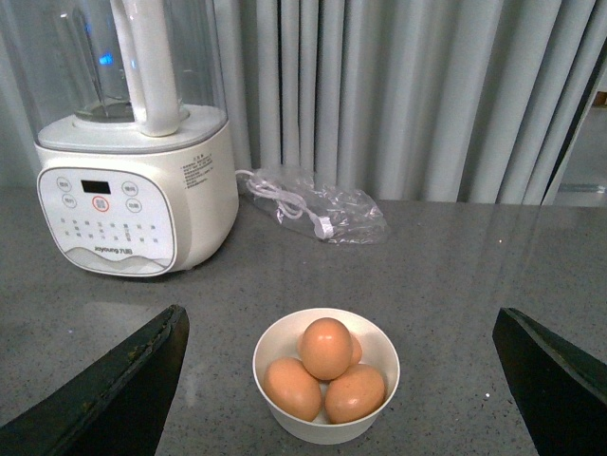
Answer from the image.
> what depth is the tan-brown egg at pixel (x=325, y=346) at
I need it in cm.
It's roughly 28.1 cm from the lens.
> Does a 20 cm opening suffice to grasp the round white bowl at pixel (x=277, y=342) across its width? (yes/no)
yes
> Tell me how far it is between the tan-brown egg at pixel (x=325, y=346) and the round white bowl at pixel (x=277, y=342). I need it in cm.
I'd say 7.1 cm.
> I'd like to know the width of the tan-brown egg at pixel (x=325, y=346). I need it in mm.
My estimate is 42 mm.
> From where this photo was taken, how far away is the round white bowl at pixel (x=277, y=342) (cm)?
About 33.9 cm.
